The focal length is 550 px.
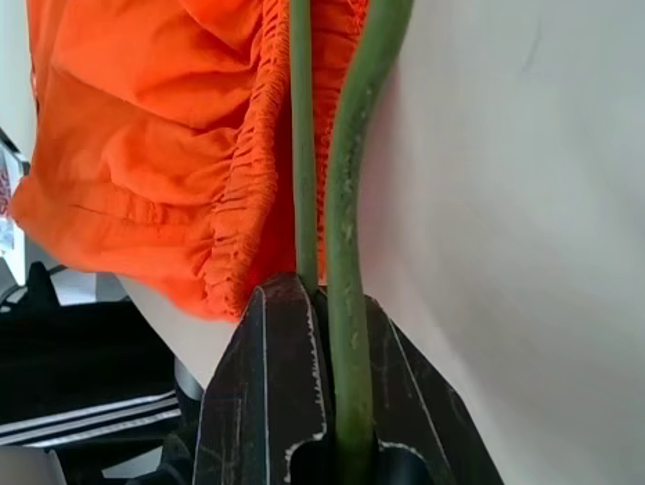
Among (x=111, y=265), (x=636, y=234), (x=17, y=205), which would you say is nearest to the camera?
(x=636, y=234)

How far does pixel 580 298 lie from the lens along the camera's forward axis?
3.68 inches

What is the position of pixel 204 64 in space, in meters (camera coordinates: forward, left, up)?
(0.150, 0.033, 0.049)

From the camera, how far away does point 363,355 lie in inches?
2.58

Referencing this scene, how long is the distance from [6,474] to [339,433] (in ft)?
0.943

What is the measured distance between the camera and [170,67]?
0.155m

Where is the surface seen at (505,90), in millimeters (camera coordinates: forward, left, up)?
(100, -32, 27)

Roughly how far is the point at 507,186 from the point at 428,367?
0.045 metres

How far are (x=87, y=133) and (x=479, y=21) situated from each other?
0.642 feet

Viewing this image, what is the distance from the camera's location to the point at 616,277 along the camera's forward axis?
90 mm

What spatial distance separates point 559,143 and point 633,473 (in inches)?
2.13

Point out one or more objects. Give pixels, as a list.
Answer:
- wire (355, 204)

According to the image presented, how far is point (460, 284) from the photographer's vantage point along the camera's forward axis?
11.0 cm

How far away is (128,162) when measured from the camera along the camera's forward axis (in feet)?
0.640

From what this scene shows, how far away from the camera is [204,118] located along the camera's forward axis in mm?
151

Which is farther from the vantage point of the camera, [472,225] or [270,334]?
[472,225]

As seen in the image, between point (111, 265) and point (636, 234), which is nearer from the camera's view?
point (636, 234)

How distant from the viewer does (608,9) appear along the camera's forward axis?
3.50 inches
